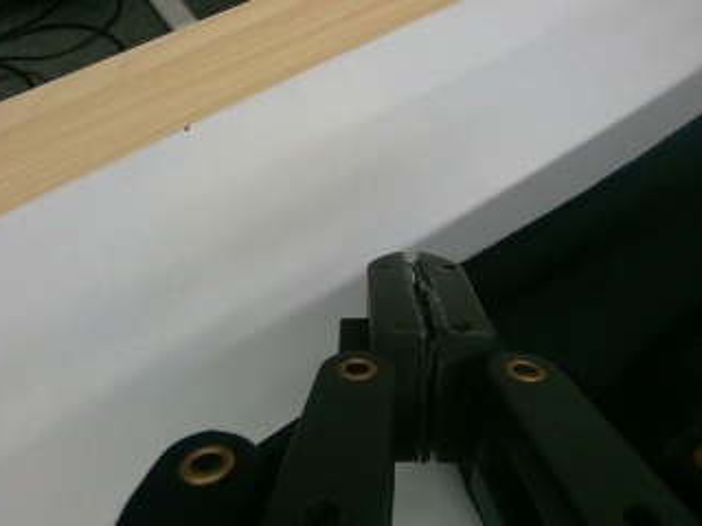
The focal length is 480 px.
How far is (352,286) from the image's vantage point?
21.3 centimetres

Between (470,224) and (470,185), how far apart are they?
23 mm

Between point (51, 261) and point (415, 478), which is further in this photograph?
point (51, 261)

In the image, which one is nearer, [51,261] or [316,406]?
[316,406]

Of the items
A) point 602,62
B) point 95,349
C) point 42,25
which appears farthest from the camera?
point 42,25

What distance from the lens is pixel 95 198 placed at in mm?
234

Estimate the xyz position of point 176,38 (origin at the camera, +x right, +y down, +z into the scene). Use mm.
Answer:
(-113, -147, 313)

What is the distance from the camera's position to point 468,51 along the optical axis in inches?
10.82

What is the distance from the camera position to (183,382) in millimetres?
197

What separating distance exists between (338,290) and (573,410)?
15.4 cm

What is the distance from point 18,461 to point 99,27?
4.695 feet

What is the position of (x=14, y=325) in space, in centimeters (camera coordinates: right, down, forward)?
(-14.4, 2.7, 20.8)

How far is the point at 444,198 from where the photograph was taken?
232 millimetres

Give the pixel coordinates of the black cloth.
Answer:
(672, 253)

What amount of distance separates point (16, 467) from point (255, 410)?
91 millimetres

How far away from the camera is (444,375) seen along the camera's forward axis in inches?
3.17

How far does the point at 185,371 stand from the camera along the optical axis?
0.199 meters

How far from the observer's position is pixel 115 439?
0.188 m
